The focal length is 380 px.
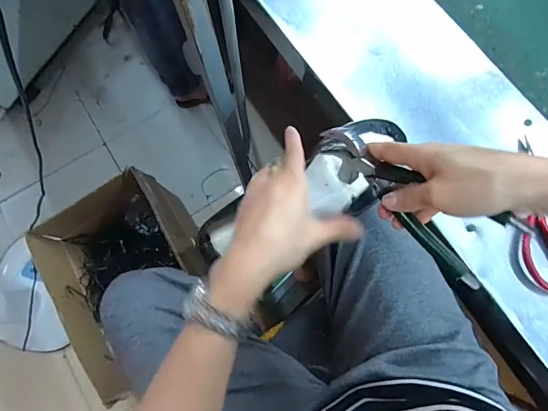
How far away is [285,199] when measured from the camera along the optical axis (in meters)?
0.314

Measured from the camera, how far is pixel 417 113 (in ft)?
1.756

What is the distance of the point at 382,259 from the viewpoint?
1.583 feet

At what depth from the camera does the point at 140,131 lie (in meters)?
1.406

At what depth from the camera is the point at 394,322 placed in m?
0.474

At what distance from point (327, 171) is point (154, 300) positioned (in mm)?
280

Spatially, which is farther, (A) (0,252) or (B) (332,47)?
(A) (0,252)

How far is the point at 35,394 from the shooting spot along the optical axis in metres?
1.260

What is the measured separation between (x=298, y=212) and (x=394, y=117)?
0.992 ft

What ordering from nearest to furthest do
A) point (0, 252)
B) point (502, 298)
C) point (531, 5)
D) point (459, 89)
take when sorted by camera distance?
point (502, 298) → point (459, 89) → point (531, 5) → point (0, 252)

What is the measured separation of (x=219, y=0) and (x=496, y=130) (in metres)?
0.414

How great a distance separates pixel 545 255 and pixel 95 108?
1448mm

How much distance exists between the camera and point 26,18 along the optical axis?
1188mm

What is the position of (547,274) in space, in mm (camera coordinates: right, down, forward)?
(350, 87, 477)

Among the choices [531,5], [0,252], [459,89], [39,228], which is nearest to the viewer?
[459,89]

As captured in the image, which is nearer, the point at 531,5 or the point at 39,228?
the point at 531,5

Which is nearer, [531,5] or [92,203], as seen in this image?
[531,5]

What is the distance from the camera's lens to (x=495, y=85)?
20.68 inches

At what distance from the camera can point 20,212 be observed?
137.7 cm

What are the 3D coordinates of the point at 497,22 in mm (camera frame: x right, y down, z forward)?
(371, -304, 585)

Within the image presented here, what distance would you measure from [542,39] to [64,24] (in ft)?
4.821

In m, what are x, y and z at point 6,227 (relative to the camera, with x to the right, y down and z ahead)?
(-0.913, 0.071, 1.341)

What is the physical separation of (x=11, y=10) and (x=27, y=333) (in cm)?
96.6
